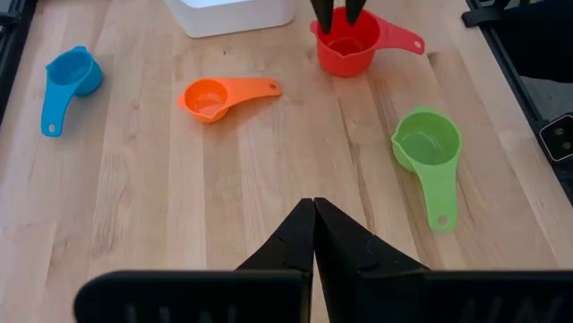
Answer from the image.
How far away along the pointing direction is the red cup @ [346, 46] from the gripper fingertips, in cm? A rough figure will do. 34 cm
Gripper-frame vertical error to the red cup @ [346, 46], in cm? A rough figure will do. 7 cm up
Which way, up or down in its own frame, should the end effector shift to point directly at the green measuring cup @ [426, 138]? Down
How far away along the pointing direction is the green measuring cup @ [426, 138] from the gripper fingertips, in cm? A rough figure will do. 25 cm
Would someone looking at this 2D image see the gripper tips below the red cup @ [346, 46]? Yes
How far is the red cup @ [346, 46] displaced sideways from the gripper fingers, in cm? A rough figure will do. 7 cm right
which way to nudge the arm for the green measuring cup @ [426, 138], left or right Right
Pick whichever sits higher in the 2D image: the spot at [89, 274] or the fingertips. The fingertips
